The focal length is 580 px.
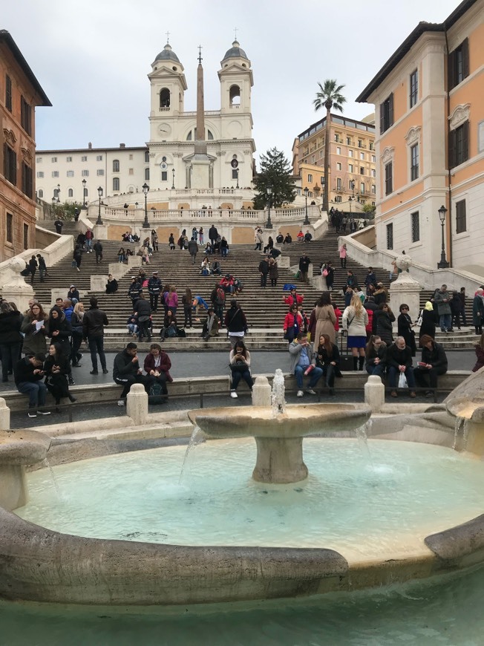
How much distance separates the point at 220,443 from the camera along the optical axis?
7.95 metres

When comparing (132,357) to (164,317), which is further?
(164,317)

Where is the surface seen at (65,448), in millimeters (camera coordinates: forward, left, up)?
(6859, 2072, -1479)

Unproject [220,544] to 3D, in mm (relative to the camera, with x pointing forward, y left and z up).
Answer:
(4457, 162, -1692)

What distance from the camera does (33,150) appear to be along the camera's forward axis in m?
37.1

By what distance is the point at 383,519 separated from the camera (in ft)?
16.3

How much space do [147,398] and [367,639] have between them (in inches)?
213

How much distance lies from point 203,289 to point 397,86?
16289 mm

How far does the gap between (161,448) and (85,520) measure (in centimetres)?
245

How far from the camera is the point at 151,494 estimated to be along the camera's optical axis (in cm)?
584

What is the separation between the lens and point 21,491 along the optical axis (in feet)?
18.1

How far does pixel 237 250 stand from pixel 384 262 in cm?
1162

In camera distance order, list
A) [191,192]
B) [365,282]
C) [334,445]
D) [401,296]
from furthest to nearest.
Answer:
[191,192]
[365,282]
[401,296]
[334,445]

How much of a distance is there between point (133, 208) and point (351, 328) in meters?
48.7

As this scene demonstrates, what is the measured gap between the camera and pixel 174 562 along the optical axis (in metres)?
3.53

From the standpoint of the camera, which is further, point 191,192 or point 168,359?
point 191,192

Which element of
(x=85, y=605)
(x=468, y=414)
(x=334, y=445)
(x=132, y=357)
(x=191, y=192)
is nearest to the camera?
(x=85, y=605)

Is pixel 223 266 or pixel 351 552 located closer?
pixel 351 552

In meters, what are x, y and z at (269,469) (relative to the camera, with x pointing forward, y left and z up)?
(6.00, -0.29, -1.51)

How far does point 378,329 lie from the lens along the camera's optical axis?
12398mm

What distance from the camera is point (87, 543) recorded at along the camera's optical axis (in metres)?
3.64

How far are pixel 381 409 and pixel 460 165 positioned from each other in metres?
20.8

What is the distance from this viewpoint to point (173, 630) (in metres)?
3.54
